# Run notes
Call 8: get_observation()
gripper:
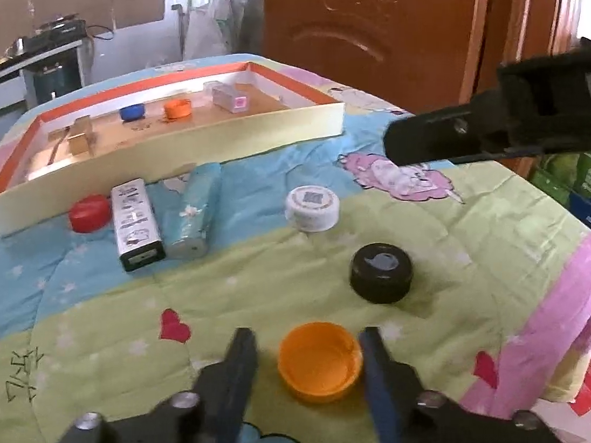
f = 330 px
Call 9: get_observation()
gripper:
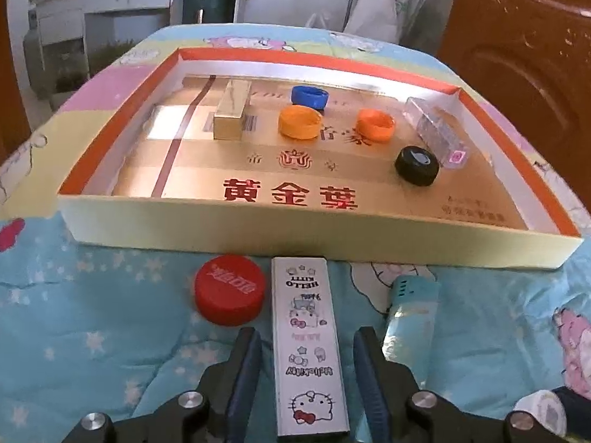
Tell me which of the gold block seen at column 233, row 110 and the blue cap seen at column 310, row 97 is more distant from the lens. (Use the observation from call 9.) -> The blue cap
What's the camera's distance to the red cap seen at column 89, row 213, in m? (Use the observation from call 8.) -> 0.173m
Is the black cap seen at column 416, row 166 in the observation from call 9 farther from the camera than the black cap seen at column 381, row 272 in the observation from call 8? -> Yes
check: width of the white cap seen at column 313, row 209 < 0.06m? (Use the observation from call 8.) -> Yes
